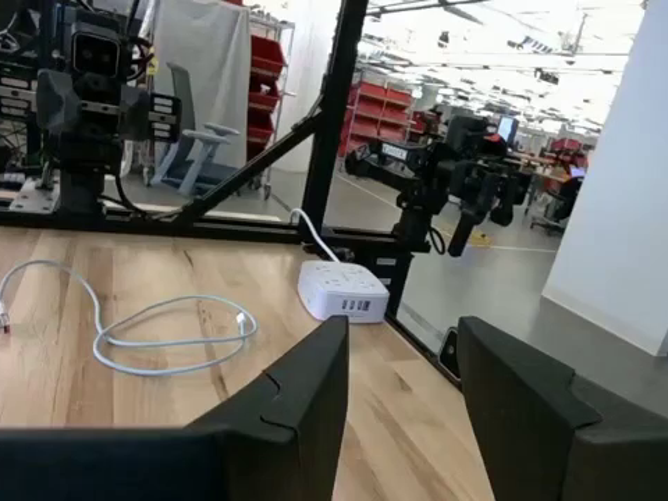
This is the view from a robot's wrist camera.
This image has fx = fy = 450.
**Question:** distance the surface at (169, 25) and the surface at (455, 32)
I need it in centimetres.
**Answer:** I'd say 285.7 centimetres.

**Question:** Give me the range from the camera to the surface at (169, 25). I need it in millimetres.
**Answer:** The depth is 3340 millimetres.

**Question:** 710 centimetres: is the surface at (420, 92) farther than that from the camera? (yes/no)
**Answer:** No.

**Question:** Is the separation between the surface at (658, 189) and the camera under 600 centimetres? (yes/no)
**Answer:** Yes.

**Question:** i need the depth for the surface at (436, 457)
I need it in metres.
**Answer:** Estimated at 0.346 metres.

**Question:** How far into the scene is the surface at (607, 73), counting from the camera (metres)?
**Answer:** Depth: 3.959 metres.

